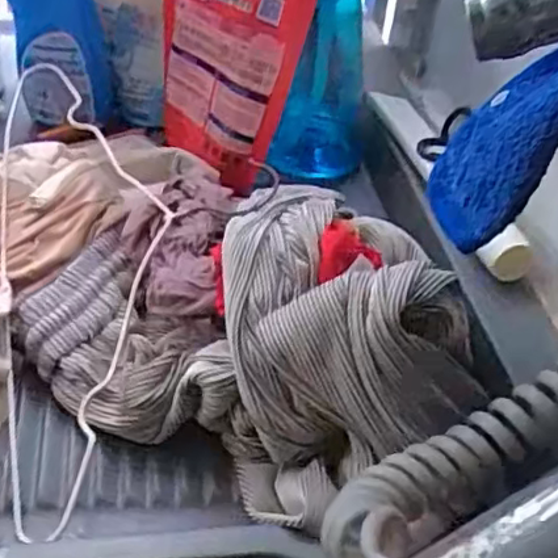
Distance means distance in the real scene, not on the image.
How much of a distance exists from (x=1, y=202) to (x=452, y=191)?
0.352 m

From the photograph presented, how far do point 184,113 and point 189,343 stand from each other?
0.251 m

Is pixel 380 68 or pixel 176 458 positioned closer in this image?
pixel 176 458

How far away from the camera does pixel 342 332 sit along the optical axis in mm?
432

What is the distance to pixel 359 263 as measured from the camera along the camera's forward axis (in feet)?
1.495

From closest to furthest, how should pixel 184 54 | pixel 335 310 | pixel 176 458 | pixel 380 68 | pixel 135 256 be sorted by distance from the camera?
1. pixel 335 310
2. pixel 176 458
3. pixel 135 256
4. pixel 184 54
5. pixel 380 68

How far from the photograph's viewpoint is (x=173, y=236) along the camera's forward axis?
20.52 inches

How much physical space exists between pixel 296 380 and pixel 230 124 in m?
0.267

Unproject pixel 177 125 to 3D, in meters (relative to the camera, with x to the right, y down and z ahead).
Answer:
(-0.090, -0.137, 0.675)

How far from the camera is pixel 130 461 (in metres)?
0.491

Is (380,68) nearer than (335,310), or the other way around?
(335,310)

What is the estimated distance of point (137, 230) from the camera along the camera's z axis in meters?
0.545

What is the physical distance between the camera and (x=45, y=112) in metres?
0.738

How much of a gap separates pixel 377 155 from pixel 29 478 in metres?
0.398

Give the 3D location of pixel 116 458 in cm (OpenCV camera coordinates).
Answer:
(-10.6, 11.7, 49.2)

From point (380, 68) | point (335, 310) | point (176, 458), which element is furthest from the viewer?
point (380, 68)

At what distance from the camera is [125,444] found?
496 millimetres

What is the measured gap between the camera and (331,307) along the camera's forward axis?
43.5cm

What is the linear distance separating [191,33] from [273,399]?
1.089 ft

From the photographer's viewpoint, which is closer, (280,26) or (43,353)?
(43,353)

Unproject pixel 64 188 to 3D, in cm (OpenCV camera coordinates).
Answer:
(-16.6, -7.0, 58.1)

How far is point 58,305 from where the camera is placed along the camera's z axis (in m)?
0.528

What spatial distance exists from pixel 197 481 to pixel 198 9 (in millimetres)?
371
